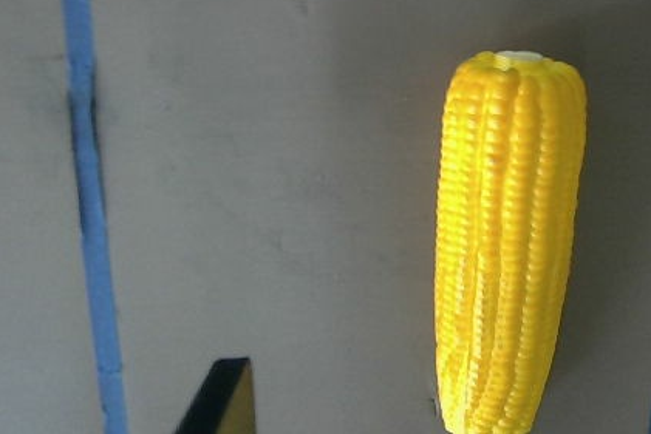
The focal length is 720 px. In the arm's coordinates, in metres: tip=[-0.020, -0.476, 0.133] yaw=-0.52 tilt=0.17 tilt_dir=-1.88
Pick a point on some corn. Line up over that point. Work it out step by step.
Corn: pixel (515, 105)
Going straight down, the gripper lands at: (429, 167)
Gap right in the image ~ 0.027 m
Gap up in the image ~ 0.036 m
Image right, in the arm's axes = (cos(yaw), sin(yaw)) = (cos(-0.52), sin(-0.52)) = (0.868, -0.497)
Image up, in the arm's axes = (-sin(yaw), cos(yaw)) = (0.497, 0.868)
Move = gap right * image right + gap up * image up = 0.027 * (0.868, -0.497) + 0.036 * (0.497, 0.868) = (0.041, 0.018) m
New position = tip + move = (-0.020, -0.476) + (0.041, 0.018) = (0.021, -0.458) m
Distance to move = sqrt(0.041**2 + 0.018**2) = 0.045 m
Lined up to begin with (within 0.02 m)? 0.045 >= 0.02, so no
